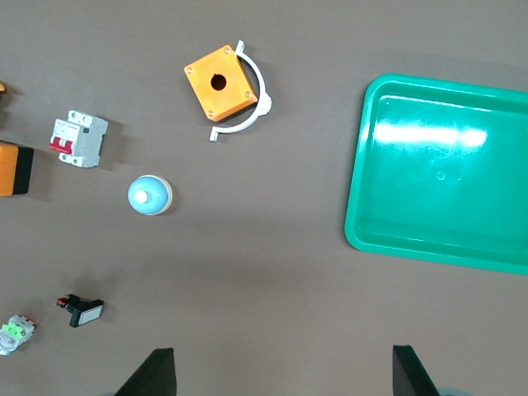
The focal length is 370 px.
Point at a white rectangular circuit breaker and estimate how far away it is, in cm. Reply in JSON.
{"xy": [77, 136], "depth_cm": 52.0}
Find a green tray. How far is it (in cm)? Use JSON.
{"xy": [469, 169], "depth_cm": 56.5}
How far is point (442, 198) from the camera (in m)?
0.57
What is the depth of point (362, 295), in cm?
60.2
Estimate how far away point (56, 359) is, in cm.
64.1
